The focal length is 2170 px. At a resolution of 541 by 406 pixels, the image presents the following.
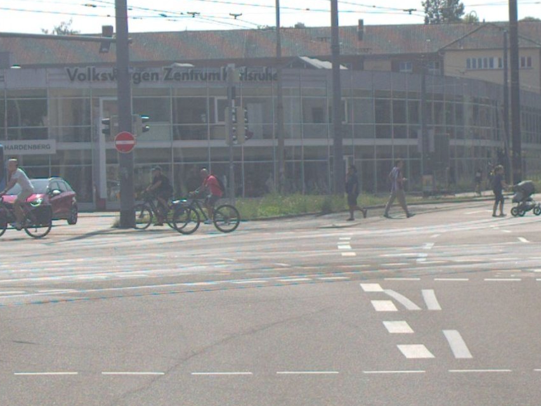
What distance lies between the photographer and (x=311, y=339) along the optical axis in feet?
68.7

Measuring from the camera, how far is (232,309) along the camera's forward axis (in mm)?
24771

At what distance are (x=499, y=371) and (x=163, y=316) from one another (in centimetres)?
683

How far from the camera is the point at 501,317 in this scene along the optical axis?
23931mm

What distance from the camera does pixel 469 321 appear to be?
2307cm

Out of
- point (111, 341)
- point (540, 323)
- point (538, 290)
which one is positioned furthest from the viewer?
point (538, 290)

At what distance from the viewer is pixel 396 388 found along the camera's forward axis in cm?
1604

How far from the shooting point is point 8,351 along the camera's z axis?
19562 mm

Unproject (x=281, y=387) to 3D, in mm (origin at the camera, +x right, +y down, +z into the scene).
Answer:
(87, 1366, 16252)

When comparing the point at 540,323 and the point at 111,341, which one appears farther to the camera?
the point at 540,323

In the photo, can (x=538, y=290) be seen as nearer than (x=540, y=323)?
No

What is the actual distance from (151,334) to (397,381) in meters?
5.12

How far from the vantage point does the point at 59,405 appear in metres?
14.9

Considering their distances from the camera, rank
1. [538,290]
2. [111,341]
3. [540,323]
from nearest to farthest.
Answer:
[111,341], [540,323], [538,290]

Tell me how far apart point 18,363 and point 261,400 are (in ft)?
10.9

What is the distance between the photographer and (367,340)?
20.7m

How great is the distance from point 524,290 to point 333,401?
1290 centimetres

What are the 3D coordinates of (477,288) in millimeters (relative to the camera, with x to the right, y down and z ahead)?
(2639, 1093, 27936)

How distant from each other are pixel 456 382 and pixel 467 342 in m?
4.03

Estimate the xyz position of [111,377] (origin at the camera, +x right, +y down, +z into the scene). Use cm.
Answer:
(-123, 135, 1686)

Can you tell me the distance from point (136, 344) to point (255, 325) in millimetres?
2471

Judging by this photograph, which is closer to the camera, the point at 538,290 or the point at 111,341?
the point at 111,341

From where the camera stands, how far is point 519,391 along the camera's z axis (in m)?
16.1
